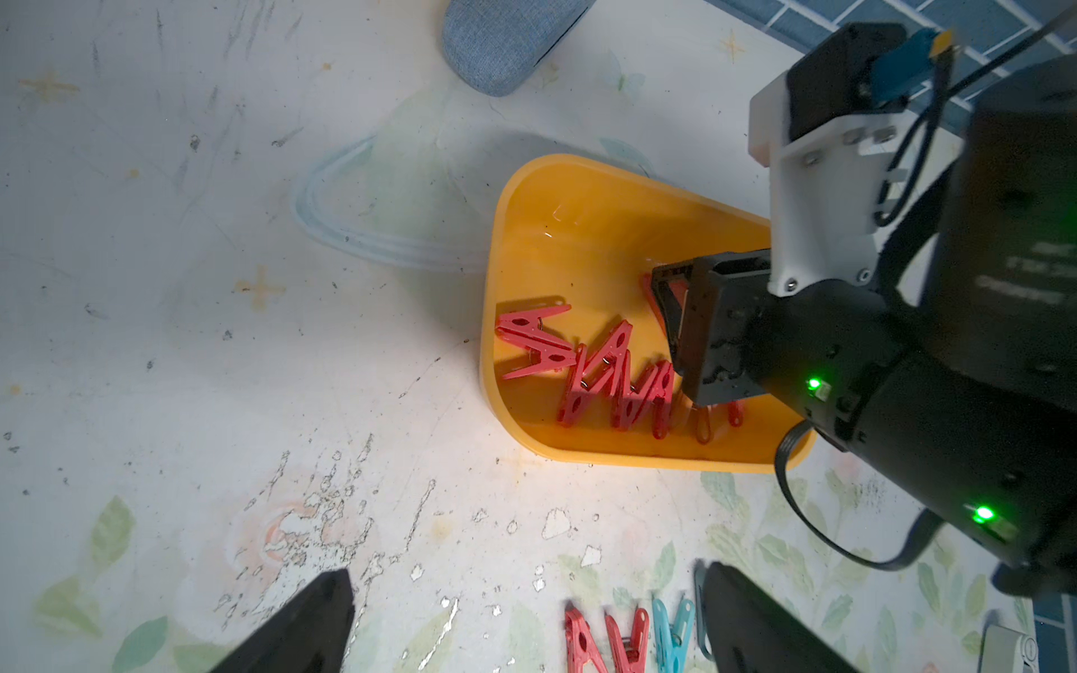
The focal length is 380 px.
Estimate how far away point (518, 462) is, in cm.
25.7
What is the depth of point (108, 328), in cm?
19.4
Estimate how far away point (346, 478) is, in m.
0.223
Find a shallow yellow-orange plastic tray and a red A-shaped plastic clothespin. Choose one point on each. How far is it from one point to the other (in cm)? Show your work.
Shallow yellow-orange plastic tray: at (589, 222), depth ≈ 27.2 cm
Red A-shaped plastic clothespin: at (518, 326), depth ≈ 25.4 cm
Offset in the image plane ≈ 8.8 cm
Depth offset = 27.2 - 25.4 = 1.8 cm
Distance = sqrt(offset in the image plane^2 + depth offset^2) = sqrt(8.8^2 + 1.8^2) = 9.0 cm
